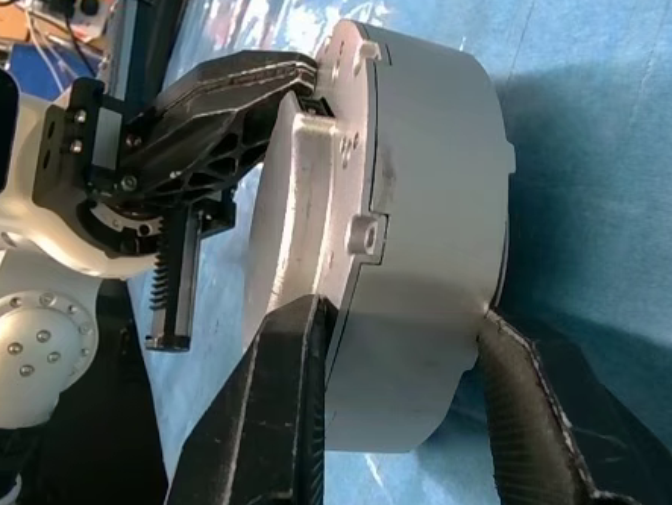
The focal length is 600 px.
> How far from the camera would you say the motor housing @ column 422, row 202 is?
91 millimeters.
> How far from the camera would you say the point at column 37, row 304 is?
248 millimeters.
> How far from the camera would you say the point at column 123, row 111 is?
186 millimeters.
> How far from the camera would you say the point at column 552, row 272 is?
114 millimeters.
> How far from the camera would you say the point at column 507, row 370 is?
81 millimeters.
> How far from the camera would you say the point at column 342, row 90 is?
114 millimeters.
> Estimate the distance from the camera to the point at column 329, row 363.
97 millimeters.
> Looking at this photo, what's the depth of the point at column 11, row 153?
183 millimeters.
